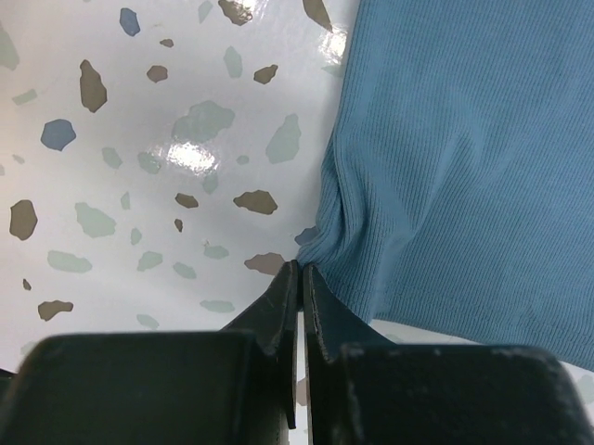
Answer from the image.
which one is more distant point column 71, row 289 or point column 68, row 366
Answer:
point column 71, row 289
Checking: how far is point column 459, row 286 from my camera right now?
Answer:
6.8 inches
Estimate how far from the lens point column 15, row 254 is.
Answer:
6.8 inches
